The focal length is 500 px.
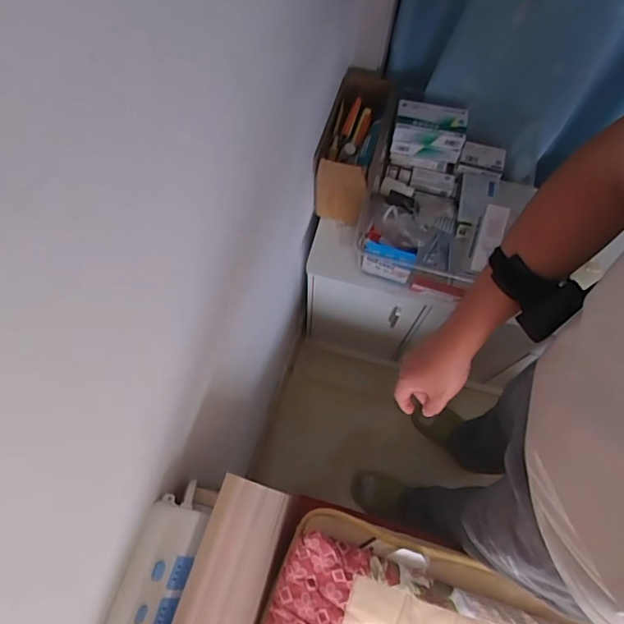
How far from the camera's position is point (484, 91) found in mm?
957

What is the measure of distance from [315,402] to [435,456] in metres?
0.53

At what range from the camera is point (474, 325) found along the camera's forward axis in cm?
57.5

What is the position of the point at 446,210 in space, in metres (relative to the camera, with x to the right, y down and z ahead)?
(0.288, -0.218, 1.068)

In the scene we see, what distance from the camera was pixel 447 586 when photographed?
2.872 feet

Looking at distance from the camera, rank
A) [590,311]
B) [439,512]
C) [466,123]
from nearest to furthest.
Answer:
[590,311]
[466,123]
[439,512]

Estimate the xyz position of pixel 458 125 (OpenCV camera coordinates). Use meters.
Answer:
(0.289, -0.369, 0.982)

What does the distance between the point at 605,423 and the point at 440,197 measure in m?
0.81

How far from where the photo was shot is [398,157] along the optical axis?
1073mm

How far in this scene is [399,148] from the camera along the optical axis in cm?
102.5

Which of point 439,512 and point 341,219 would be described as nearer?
point 341,219

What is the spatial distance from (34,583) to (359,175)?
2.794 feet

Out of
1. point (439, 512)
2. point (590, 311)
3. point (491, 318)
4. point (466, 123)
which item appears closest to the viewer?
point (590, 311)

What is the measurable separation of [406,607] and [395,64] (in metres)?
1.03

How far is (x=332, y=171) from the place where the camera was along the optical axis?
935 mm

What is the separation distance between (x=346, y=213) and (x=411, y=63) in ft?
1.11

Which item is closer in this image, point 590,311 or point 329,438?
point 590,311

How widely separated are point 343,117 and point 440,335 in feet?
1.85

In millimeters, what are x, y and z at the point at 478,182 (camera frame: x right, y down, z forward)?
(352, -274, 1053)

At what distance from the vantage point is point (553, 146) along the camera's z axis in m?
1.03

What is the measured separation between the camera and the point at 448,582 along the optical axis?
2.897 feet

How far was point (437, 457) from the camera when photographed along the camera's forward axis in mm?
1982

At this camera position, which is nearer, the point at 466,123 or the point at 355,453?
the point at 466,123
